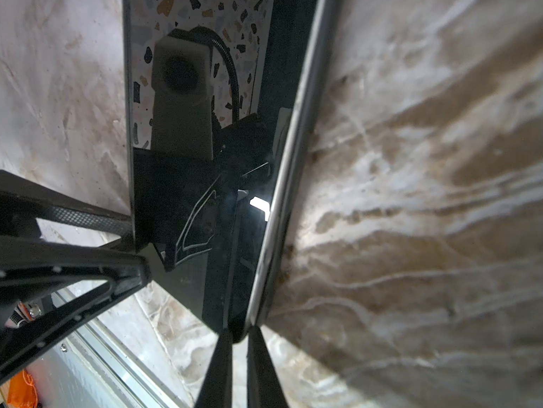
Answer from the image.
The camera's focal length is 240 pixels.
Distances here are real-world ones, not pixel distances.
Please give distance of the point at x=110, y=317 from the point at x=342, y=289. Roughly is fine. 19 cm
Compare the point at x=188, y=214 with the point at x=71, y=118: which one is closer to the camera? Going with the point at x=188, y=214.
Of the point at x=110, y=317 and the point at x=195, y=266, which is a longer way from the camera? The point at x=110, y=317 is farther.
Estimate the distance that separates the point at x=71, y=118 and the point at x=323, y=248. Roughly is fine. About 16 cm.
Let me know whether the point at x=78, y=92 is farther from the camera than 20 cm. No.
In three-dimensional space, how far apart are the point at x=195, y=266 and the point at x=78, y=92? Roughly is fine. roughly 11 cm
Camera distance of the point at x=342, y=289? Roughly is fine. 8 cm.
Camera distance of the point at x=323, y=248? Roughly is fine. The point at x=323, y=248 sits about 8 cm away.
